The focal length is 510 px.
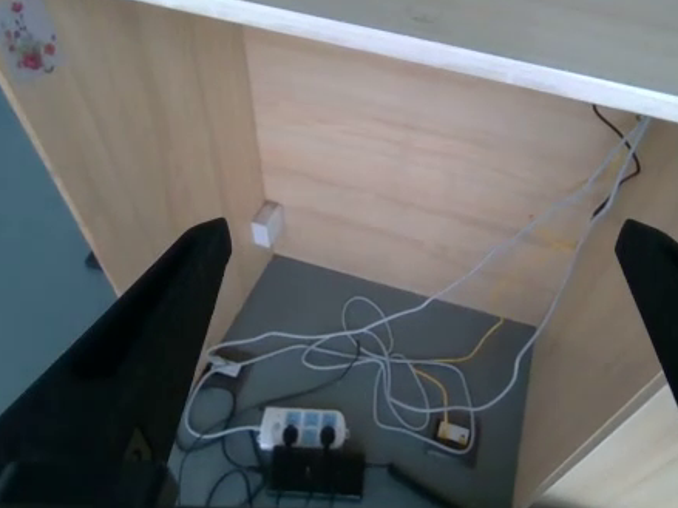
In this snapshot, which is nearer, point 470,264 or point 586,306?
point 586,306

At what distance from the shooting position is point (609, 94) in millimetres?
321

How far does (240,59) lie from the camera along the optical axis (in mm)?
918

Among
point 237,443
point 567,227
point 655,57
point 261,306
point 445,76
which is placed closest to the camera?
point 655,57

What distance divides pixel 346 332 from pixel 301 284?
17.4cm

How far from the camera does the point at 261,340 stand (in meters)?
1.201

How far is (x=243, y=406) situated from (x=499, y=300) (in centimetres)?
62.4

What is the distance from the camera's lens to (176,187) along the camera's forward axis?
864mm

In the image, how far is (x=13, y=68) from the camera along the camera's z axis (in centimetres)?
54.6

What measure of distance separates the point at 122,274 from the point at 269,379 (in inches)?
17.81

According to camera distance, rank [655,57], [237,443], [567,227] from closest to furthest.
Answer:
1. [655,57]
2. [567,227]
3. [237,443]

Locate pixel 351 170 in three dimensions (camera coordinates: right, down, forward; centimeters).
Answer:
(2.8, -17.1, 105.3)

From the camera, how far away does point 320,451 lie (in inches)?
40.41

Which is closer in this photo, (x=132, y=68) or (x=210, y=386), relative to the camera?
(x=132, y=68)

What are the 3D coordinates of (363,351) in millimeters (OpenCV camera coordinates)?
(59, 224, 1177)

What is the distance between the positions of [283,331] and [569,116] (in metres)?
0.766

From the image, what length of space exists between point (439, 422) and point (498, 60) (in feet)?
2.942

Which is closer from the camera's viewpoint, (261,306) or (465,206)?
(465,206)

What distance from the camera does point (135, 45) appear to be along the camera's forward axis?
0.682m

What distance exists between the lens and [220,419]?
3.624 feet

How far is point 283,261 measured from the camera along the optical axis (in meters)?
1.332

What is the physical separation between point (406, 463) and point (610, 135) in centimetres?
73.5

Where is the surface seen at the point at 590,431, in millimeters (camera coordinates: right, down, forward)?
(355, 251, 689)
